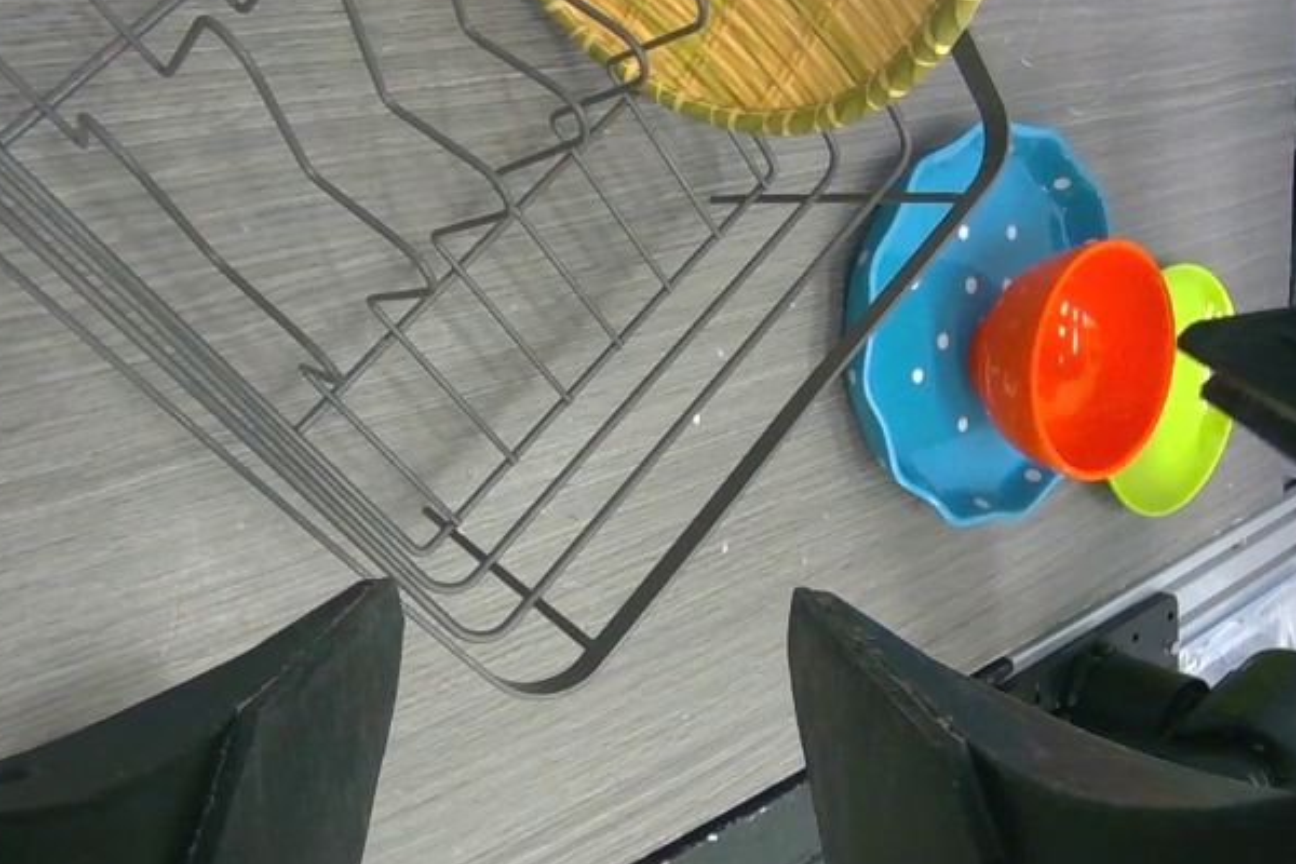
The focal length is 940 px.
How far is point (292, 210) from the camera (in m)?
0.304
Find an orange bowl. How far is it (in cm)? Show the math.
Location: (1074, 338)
Edges: (1028, 454), (1133, 243)
Size in pixels = √((1133 − 1028)² + (454 − 243)²) = 236 px
Actual size ≈ 11.0 cm
Distance = focal length × actual size ÷ size in pixels = 940 × 11.0 ÷ 236 = 43.8 cm
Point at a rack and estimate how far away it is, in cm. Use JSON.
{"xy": [437, 521], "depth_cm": 34.5}
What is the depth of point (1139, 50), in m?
0.521
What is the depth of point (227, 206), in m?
0.293
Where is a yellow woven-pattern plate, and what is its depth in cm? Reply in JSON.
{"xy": [819, 42], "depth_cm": 28.0}
